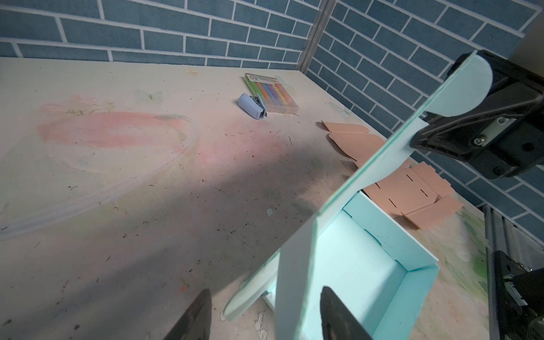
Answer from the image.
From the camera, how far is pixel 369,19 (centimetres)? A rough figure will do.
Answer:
It's roughly 61 cm from the lens.
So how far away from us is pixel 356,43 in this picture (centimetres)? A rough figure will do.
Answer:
It's 65 cm away.
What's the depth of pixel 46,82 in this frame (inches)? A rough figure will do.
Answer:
11 in from the camera.
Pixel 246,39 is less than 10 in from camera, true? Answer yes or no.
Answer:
No
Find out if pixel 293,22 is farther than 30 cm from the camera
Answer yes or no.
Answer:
Yes
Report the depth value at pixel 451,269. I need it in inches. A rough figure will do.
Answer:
I'd say 13 in.
